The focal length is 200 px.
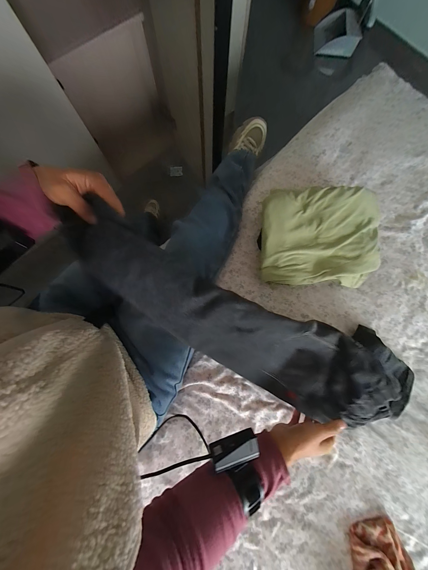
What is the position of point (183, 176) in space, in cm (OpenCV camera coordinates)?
(-17.3, -62.3, 114.0)

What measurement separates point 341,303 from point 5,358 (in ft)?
1.887

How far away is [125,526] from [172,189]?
1.305m

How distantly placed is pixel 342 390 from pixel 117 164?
4.432 feet

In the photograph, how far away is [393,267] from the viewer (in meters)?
0.494

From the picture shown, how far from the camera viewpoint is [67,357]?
0.682 ft

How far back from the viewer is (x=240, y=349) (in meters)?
0.329

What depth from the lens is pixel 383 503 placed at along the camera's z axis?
0.413 meters

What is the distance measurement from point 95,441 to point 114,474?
0.032 metres

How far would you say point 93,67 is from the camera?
0.716 meters

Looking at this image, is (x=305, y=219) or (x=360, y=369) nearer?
(x=360, y=369)

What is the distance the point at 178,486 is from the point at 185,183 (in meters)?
1.262

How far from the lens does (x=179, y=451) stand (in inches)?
17.37

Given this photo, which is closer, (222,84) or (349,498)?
(349,498)

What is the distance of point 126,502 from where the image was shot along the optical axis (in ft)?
0.499

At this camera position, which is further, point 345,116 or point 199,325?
point 345,116

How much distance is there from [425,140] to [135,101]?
39.76 inches

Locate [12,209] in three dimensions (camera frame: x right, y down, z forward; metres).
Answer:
(-0.271, -0.102, 0.268)

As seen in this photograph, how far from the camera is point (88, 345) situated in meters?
0.245

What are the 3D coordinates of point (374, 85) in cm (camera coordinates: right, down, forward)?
(47.4, -58.8, 58.5)

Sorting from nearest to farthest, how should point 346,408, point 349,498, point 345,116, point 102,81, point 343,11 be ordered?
point 346,408
point 349,498
point 345,116
point 102,81
point 343,11

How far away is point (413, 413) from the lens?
17.55 inches

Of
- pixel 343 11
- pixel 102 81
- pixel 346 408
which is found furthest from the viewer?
pixel 343 11
